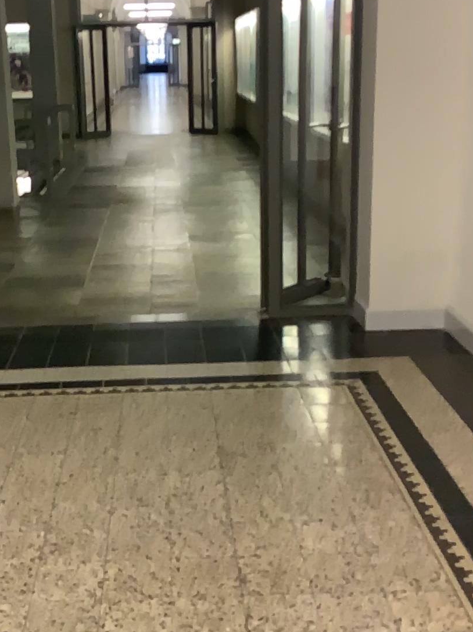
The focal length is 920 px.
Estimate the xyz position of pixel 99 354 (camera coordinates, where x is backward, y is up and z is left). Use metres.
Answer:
(-4.59, -0.19, 0.69)

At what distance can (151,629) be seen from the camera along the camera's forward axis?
8.21 feet

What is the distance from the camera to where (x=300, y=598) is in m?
2.65

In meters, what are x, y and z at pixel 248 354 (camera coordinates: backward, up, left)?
(-4.62, -0.19, -0.06)

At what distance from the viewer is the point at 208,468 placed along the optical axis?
137 inches

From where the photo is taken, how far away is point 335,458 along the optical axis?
3.55 meters

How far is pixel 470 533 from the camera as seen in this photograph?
3.01 metres

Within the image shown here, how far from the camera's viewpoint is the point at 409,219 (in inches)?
197

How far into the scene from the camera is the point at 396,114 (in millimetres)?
4823

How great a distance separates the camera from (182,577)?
9.02ft

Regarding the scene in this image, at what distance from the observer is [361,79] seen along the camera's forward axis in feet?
15.8

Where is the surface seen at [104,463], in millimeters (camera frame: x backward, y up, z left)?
(-3497, -558, 503)
